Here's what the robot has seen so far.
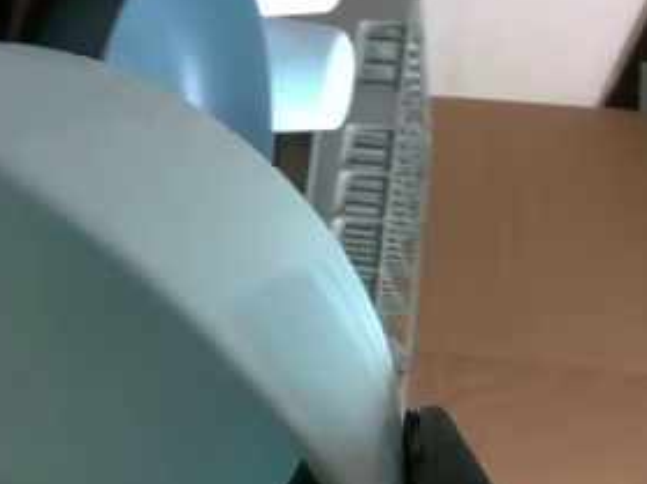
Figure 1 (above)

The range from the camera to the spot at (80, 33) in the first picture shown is 24.5 centimetres.
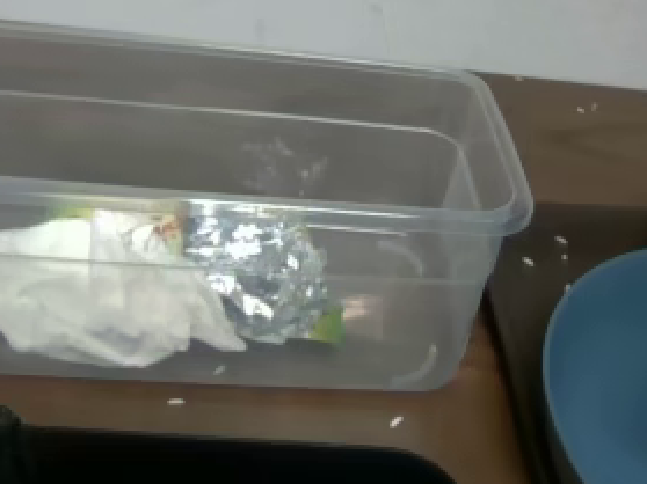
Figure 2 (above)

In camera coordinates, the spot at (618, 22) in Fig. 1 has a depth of 92.6 centimetres.
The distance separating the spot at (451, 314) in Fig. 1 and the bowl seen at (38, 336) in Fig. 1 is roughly 105.5 centimetres.
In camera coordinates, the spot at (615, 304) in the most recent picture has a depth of 31.8 centimetres.
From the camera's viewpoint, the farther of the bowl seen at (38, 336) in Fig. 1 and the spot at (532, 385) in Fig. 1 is the spot at (532, 385) in Fig. 1.
